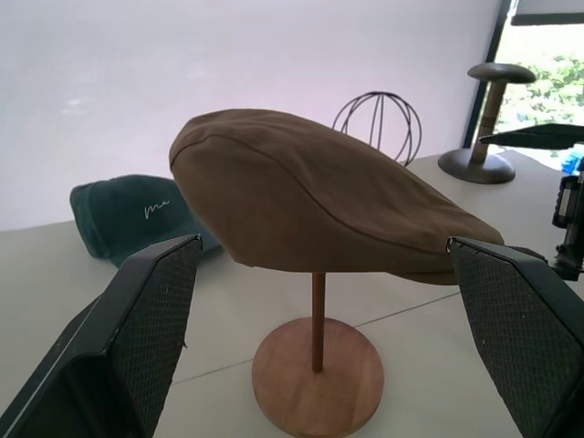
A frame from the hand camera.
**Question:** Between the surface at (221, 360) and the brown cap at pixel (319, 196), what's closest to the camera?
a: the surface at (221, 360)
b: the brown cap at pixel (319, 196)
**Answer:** b

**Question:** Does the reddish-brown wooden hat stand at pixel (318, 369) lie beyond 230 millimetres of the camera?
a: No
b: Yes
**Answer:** b

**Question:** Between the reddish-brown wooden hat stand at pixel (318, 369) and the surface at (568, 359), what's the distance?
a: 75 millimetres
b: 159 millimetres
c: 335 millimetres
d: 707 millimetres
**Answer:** c

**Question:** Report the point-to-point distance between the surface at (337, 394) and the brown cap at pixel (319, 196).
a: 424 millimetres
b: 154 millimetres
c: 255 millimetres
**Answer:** c

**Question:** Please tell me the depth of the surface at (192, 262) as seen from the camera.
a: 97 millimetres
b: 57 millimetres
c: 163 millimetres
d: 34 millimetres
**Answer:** a

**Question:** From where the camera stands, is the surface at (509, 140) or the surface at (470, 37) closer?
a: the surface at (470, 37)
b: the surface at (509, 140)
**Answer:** b

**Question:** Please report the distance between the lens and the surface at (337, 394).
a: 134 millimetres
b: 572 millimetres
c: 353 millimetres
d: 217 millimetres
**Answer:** c

